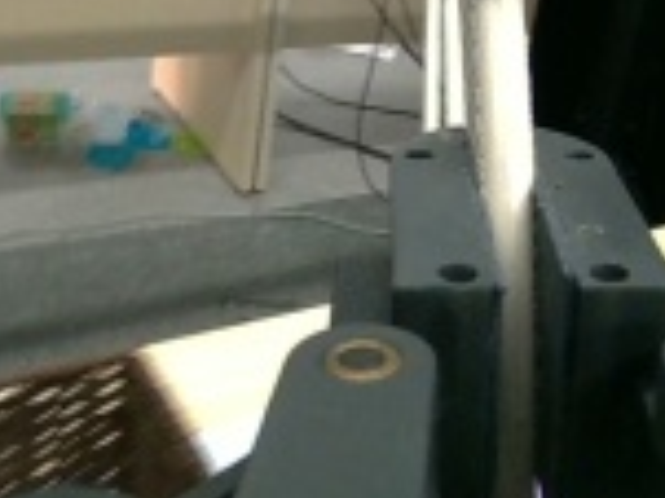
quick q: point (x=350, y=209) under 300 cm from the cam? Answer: Yes.
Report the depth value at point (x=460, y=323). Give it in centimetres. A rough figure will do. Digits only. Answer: 8
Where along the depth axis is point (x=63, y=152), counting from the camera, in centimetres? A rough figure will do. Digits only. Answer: 208
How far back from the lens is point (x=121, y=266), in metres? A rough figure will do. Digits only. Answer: 1.77
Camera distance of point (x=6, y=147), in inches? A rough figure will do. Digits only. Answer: 81
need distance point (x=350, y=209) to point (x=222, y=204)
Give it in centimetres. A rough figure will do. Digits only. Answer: 27
